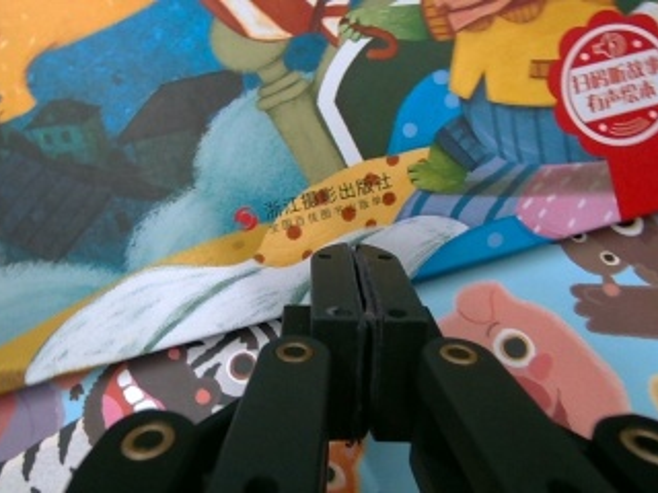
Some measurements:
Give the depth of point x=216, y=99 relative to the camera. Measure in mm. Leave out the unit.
106
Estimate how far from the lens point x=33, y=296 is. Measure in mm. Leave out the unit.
105
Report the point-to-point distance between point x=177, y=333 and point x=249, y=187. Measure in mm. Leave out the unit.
39
